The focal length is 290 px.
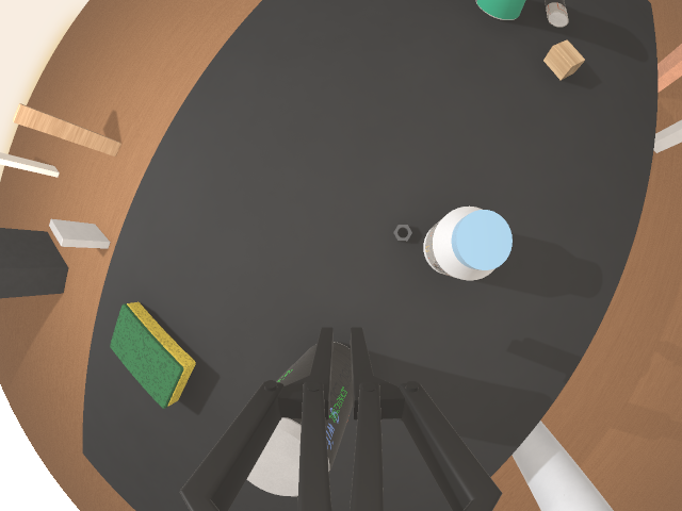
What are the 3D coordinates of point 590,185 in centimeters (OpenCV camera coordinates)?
(23.4, -6.5, 20.0)

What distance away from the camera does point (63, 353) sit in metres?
1.356

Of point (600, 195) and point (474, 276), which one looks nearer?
point (474, 276)

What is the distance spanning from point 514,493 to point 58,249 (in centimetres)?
297.9

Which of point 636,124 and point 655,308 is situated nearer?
point 636,124

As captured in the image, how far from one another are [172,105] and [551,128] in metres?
1.546

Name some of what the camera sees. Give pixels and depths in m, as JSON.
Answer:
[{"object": "bottle", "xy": [469, 243], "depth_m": 0.133}, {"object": "sponge", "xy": [150, 355], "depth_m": 0.249}, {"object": "battery", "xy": [556, 13], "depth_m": 0.180}, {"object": "cube", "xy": [564, 60], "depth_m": 0.179}, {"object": "nut", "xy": [405, 227], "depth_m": 0.226}]

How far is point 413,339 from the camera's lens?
0.230 m

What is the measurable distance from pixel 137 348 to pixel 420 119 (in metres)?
0.361

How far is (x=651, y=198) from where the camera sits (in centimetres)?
75.5

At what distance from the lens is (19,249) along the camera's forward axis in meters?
1.034

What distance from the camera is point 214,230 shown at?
0.868ft

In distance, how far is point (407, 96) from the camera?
0.233 m

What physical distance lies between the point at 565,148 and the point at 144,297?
46.4 centimetres

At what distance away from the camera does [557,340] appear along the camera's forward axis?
0.673 feet

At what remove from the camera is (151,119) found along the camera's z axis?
1.192 meters

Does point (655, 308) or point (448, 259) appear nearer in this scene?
point (448, 259)

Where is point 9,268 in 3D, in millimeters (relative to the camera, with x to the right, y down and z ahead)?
(-1833, 74, 869)
